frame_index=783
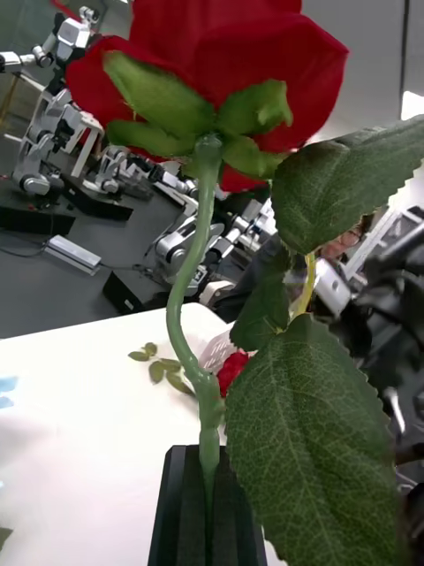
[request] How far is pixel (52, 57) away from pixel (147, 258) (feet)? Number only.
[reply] 5.8
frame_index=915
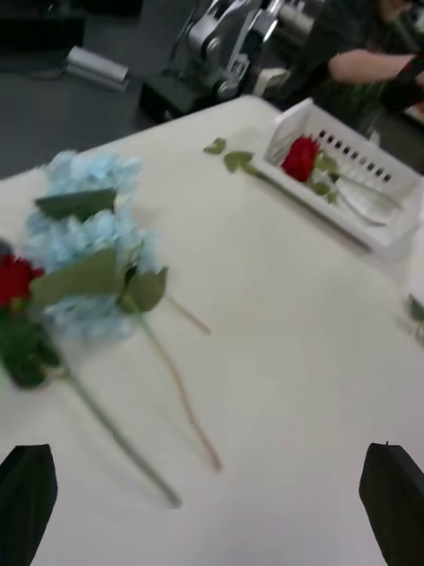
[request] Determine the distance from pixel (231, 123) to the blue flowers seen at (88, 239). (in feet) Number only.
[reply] 2.2
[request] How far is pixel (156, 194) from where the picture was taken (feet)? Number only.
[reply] 2.0
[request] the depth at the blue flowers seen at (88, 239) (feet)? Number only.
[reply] 1.2
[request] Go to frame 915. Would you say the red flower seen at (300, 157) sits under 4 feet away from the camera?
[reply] Yes
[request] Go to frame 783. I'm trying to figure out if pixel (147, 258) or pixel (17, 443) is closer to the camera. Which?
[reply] pixel (17, 443)
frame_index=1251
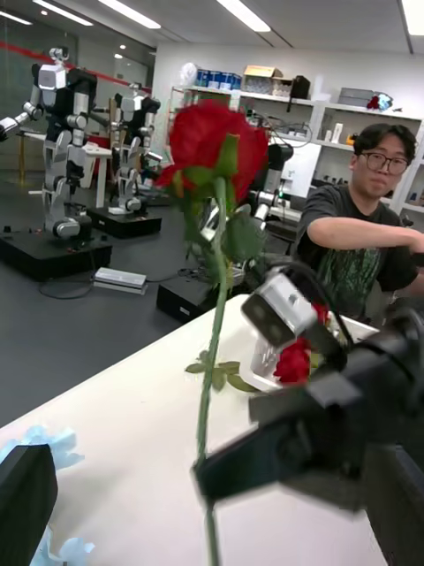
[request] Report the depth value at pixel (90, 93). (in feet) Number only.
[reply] 8.0
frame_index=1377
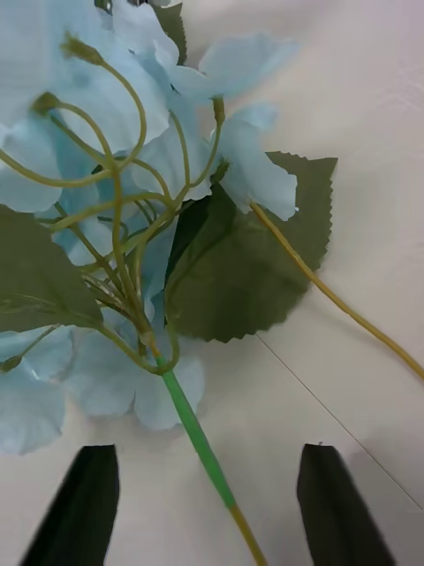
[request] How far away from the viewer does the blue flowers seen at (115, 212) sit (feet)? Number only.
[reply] 0.3
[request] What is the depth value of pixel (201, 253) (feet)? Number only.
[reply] 0.5
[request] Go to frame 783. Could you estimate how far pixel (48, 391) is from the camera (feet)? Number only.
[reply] 1.7
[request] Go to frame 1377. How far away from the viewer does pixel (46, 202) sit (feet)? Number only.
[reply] 0.3
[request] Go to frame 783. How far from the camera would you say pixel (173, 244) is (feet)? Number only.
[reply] 7.0
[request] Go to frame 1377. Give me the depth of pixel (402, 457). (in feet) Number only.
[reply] 0.4
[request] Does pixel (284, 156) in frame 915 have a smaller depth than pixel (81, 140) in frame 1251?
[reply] Yes
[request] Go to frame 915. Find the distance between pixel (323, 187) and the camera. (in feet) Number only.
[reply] 2.5
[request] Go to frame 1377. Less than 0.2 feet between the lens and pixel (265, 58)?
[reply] No
